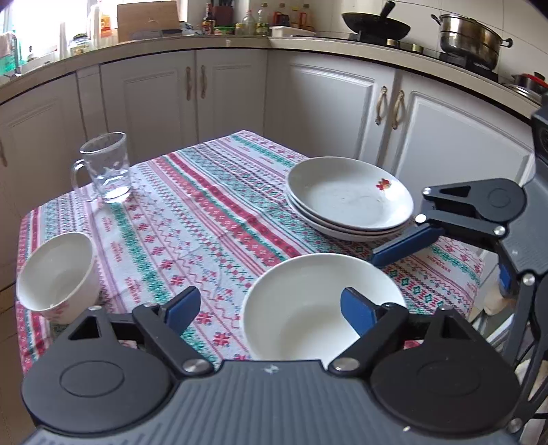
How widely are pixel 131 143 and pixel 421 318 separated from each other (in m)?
1.01

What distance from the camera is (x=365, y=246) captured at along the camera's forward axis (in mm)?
306

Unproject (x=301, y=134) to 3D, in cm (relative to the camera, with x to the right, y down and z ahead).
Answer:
(13.3, -42.4, 106.7)

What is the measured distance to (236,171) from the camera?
44.0 centimetres

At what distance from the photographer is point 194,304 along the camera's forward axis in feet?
0.45

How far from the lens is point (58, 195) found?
2.256 feet

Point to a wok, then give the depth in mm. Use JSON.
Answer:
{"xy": [376, 24], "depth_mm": 689}

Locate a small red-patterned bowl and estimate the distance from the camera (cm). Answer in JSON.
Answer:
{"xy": [58, 274], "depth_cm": 21.2}

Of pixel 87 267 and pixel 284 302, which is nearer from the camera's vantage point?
pixel 284 302

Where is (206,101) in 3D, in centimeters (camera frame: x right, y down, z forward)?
(-26.9, -53.6, 93.8)

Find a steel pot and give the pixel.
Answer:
(469, 37)

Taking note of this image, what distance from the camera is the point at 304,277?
0.20 meters

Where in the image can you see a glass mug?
(106, 168)

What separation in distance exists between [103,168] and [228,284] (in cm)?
25.9

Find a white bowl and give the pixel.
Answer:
(301, 314)

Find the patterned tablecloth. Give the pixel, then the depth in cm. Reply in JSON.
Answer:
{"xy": [205, 212], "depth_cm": 34.6}

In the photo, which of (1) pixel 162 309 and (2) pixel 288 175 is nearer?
(1) pixel 162 309

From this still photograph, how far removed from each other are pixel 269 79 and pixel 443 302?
115.4 centimetres

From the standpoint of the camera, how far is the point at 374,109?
2.471 ft

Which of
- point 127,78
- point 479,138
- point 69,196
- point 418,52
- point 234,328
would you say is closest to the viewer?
point 234,328

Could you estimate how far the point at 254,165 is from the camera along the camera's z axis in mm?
459

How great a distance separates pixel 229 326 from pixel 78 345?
6.82 inches

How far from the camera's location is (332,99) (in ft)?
2.84
